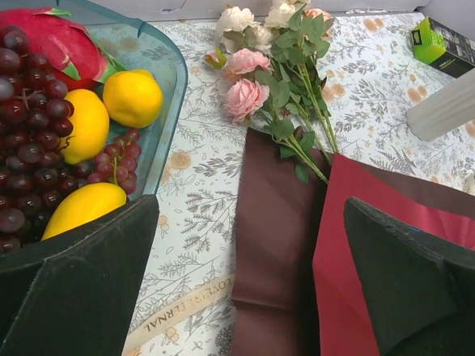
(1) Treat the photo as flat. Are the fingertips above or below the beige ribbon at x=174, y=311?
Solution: In the photo, the fingertips are above the beige ribbon at x=174, y=311.
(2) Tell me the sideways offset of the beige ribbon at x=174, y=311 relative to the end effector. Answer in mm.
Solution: 90 mm to the left, more or less.
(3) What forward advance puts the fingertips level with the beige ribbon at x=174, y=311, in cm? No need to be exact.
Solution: 2 cm from the fingertips.
